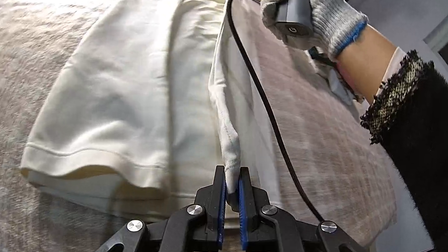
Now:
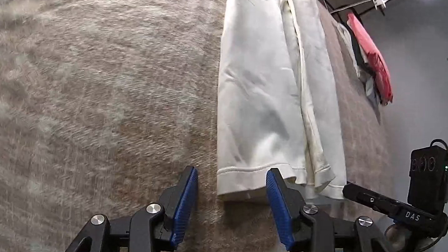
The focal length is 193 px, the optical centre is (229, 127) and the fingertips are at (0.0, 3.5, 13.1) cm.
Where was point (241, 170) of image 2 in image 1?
[38, 148]
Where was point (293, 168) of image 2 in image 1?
[134, 163]
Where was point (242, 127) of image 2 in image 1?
[61, 108]
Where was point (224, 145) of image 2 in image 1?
[35, 124]
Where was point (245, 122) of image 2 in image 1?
[68, 104]
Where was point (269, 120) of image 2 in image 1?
[109, 105]
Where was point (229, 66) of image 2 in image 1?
[73, 56]
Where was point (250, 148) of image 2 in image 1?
[69, 132]
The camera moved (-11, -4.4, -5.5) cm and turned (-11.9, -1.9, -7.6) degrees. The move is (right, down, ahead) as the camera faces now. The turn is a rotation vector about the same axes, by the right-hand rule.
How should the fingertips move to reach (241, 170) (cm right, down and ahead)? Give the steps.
Same point in image 1: (38, 148)
Lens distortion: too large to triangulate
Estimated depth ≈ 13.1 cm
Right of the camera = (x - centre x) × depth / focal length = (241 - 229) × 13.1 / 193 = 0.8 cm
Down from the camera = (y - centre y) × depth / focal length = (170 - 127) × 13.1 / 193 = 2.9 cm
Offset = (right, down, depth) - fingertips = (0.8, 2.9, 13.1) - (0.0, 3.5, 13.1) = (0.8, -0.6, 0.0) cm
Would closing now pinch that exact spot? yes
